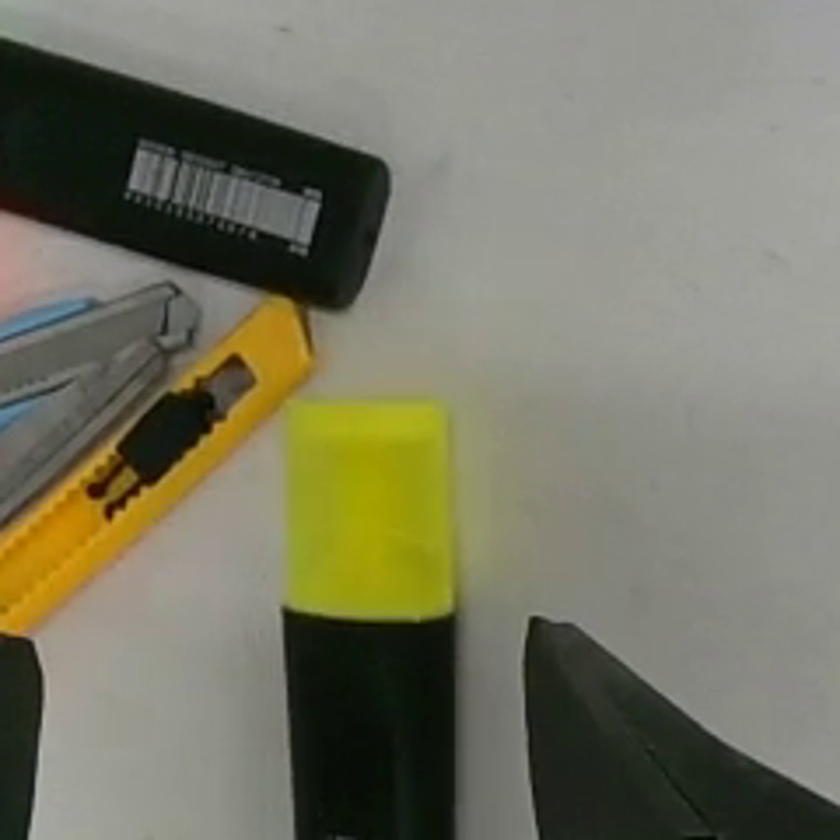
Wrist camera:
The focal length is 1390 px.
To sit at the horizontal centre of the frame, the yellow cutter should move right.
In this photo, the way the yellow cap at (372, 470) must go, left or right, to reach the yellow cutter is left.
